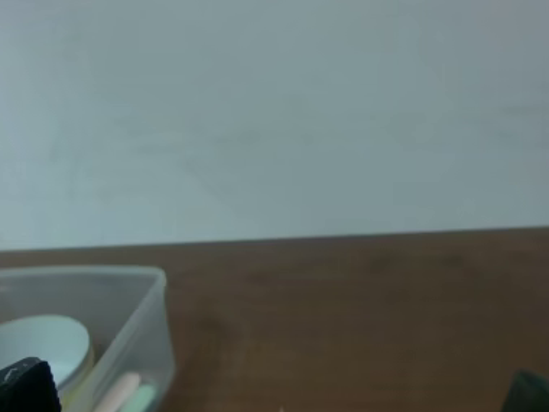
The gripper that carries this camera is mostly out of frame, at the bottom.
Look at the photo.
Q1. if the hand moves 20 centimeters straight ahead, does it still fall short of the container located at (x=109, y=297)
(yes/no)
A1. yes

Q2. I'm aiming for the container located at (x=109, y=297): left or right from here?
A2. left

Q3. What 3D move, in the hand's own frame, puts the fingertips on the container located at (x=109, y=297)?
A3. left 14.6 centimeters, down 15.1 centimeters, forward 27.7 centimeters

